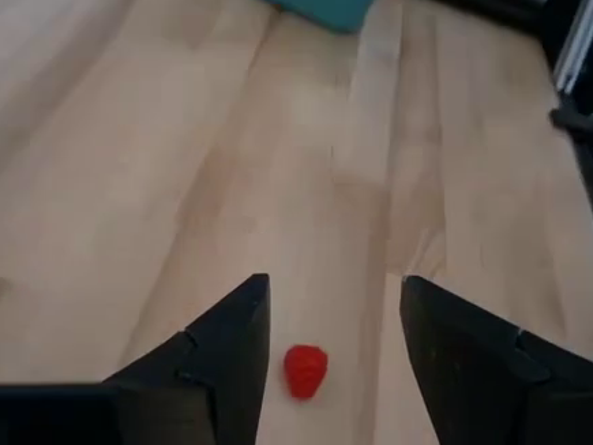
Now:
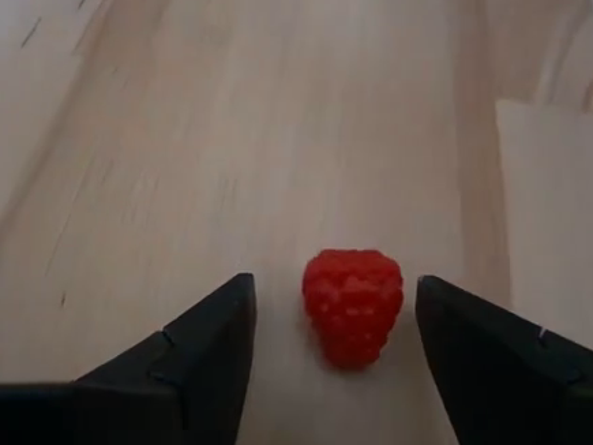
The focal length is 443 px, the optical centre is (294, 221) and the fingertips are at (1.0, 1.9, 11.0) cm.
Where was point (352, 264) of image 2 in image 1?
[307, 353]
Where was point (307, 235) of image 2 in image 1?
[288, 333]
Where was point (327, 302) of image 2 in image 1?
[295, 369]
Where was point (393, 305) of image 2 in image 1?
[324, 370]
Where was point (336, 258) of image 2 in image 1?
[300, 350]
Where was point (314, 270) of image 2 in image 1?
[290, 354]
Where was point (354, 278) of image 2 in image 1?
[307, 359]
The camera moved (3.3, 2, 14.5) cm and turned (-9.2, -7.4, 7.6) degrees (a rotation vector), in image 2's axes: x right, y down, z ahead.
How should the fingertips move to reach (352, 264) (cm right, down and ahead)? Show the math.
Same point in image 1: (307, 353)
Lens distortion: small
Without the rotation = (307, 353) rotated by (9.2, 7.4, -7.6) degrees = (376, 273)
Disparity in x = 376 - 352 = 24 px
Pixels from centre = 376 - 294 = 82 px
Depth = (focal length · move right - pixels from centre · move ahead) / disparity = (443 · 3.3 - 82 · 14.5) / 24 = (1461.9 - 1189) / 24 = 272.9 / 24 = 11.4 cm
Right of the camera = (x - centre x) · depth / focal length = (352 - 294) · 11.4 / 443 = 1.5 cm
Down from the camera = (y - centre y) · depth / focal length = (264 - 221) · 11.4 / 443 = 1.1 cm
Offset = (right, down, depth) - fingertips = (1.5, 1.1, 11.4) - (1.0, 1.9, 11.0) = (0.5, -0.8, 0.4) cm
Would the fingertips close on that exact spot? maybe
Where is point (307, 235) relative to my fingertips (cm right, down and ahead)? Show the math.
Same point in image 1: (288, 333)
Lens distortion: small
Without the rotation = (288, 333) rotated by (9.2, 7.4, -7.6) degrees = (355, 256)
Disparity in x = 355 - 307 = 48 px
Pixels from centre = 355 - 294 = 61 px
Depth = (focal length · move right - pixels from centre · move ahead) / disparity = (443 · 3.3 - 61 · 14.5) / 48 = (1461.9 - 884.5) / 48 = 577.4 / 48 = 12.0 cm
Right of the camera = (x - centre x) · depth / focal length = (307 - 294) · 12.0 / 443 = 0.4 cm
Down from the camera = (y - centre y) · depth / focal length = (235 - 221) · 12.0 / 443 = 0.4 cm
Offset = (right, down, depth) - fingertips = (0.4, 0.4, 12.0) - (1.0, 1.9, 11.0) = (-0.6, -1.5, 1.0) cm
Would the fingertips close on that exact spot? no
